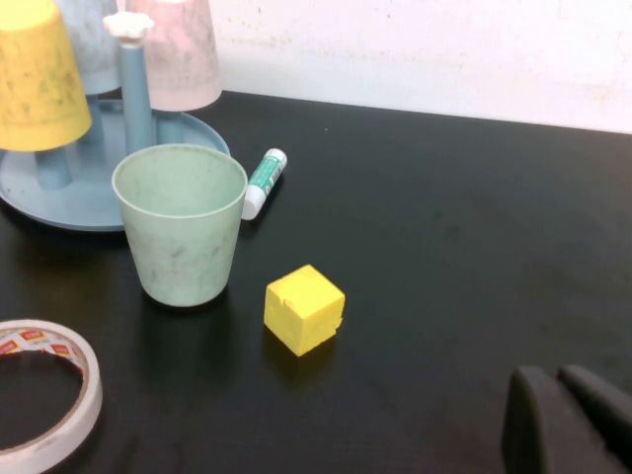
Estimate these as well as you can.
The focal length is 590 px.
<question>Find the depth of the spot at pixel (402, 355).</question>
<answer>40.5 cm</answer>
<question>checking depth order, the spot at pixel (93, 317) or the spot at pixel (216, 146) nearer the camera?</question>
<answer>the spot at pixel (93, 317)</answer>
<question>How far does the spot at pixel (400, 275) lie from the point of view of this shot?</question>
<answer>46.8 cm</answer>
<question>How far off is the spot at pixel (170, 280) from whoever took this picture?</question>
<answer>38.3 cm</answer>
